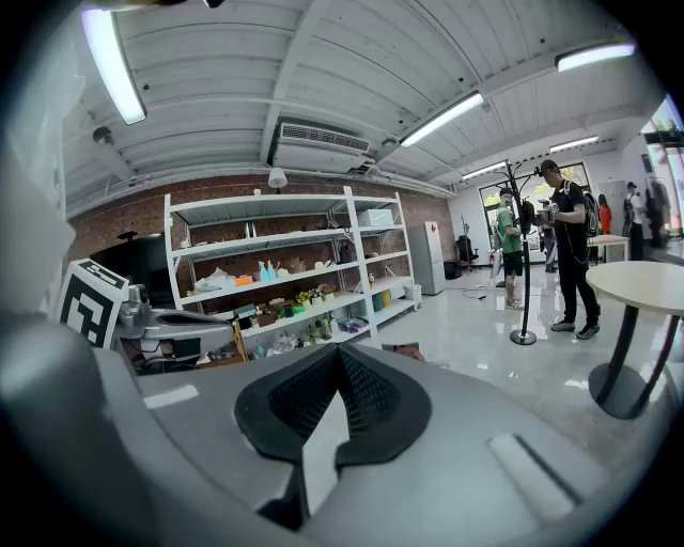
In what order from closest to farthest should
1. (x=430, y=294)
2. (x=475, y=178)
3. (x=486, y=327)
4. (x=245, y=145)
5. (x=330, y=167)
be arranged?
(x=486, y=327) → (x=245, y=145) → (x=330, y=167) → (x=430, y=294) → (x=475, y=178)

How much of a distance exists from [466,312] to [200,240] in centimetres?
350.8

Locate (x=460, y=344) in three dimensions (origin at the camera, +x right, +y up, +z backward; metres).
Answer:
(1.164, -0.734, -1.286)

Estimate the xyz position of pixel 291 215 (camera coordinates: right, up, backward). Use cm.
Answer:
(-64.9, 70.9, -199.7)

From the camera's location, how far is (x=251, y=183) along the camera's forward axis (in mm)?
1836

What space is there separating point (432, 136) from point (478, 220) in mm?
3423

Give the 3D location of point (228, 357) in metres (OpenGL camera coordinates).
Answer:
(-1.042, -0.812, -1.205)

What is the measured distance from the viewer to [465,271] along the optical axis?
4118mm

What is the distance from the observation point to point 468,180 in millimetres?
3710

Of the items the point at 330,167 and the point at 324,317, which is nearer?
the point at 324,317

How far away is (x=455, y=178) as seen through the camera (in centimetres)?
366.9

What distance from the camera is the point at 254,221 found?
183.9cm

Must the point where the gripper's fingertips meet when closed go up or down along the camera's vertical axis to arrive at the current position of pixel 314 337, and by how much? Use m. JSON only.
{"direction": "down", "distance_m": 0.652}

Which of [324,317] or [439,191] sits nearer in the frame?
[324,317]

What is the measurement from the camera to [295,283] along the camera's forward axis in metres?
2.072

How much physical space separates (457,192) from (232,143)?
5.848 m

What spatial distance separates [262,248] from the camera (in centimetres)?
184.1

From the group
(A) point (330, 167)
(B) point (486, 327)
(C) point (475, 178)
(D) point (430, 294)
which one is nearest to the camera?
(B) point (486, 327)

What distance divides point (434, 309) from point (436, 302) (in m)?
0.306

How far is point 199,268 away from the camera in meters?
1.501

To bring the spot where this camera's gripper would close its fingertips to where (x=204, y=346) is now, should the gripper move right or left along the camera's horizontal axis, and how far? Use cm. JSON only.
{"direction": "left", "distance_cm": 12.7}

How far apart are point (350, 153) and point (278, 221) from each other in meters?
1.364

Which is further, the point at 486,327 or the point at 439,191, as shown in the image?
the point at 439,191

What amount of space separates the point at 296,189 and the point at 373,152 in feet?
4.817

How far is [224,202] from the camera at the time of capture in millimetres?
1178

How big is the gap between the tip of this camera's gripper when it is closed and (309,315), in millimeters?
1499

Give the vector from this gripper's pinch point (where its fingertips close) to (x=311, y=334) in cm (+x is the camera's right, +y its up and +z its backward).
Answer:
(-29.8, -62.3, -147.9)
